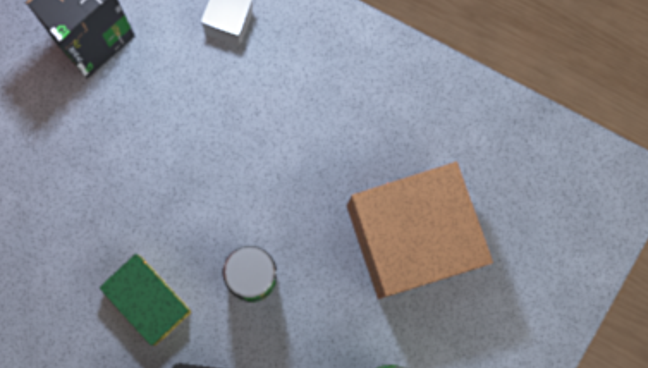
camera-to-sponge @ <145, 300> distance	114.9 cm
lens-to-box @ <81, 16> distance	107.8 cm
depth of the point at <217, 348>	118.2 cm
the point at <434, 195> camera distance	113.3 cm
